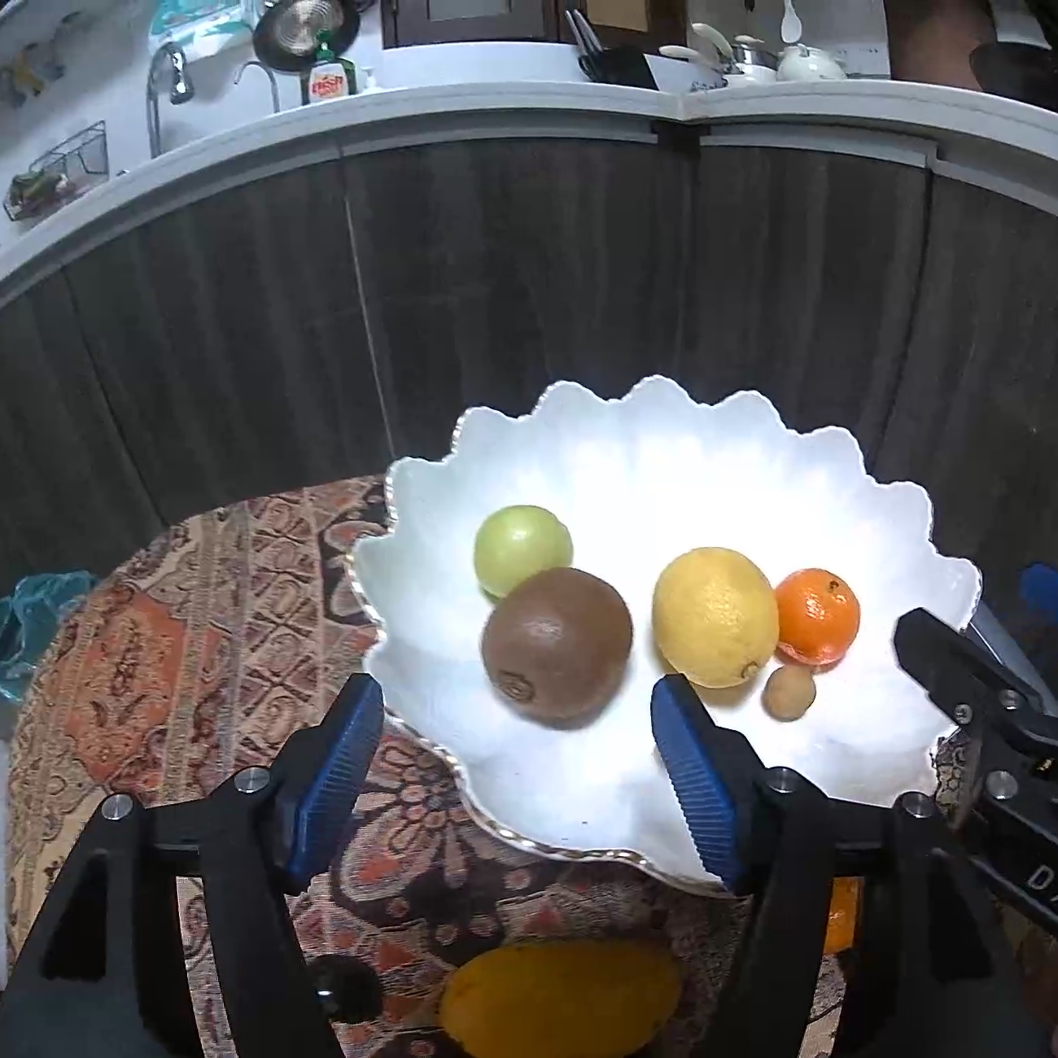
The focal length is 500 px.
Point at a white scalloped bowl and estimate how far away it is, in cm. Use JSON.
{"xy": [686, 455], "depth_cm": 29.5}
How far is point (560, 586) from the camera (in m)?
0.191
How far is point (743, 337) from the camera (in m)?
0.520
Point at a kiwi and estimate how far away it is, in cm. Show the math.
Location: (557, 646)
Edge pixels: (511, 702), (609, 587)
Size in pixels = √((609 - 511)² + (702 - 587)²) = 151 px
Physical size ≈ 5.8 cm
Distance from the camera = focal length · physical size / size in pixels = 500 · 5.8 / 151 = 19.2 cm
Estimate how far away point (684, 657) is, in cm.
18.3
